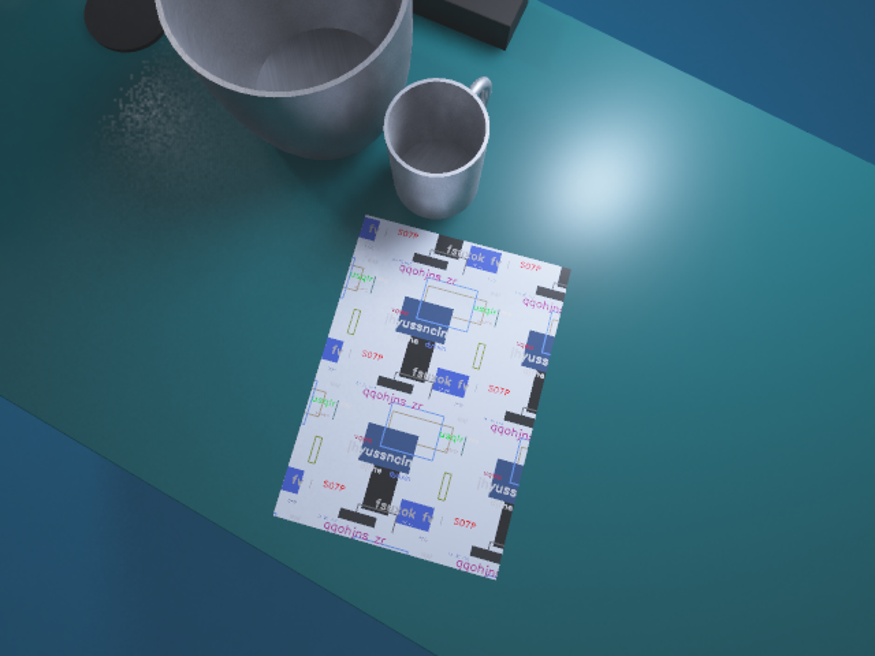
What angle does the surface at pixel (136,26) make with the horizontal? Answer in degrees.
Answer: 0
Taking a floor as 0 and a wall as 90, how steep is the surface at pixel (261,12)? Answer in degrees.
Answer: 74
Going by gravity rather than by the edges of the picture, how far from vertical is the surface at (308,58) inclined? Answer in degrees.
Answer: 90
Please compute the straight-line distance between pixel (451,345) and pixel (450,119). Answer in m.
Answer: 0.210
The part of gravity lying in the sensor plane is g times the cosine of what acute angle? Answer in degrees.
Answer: 83
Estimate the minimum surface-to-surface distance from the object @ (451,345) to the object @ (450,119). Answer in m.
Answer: 0.013
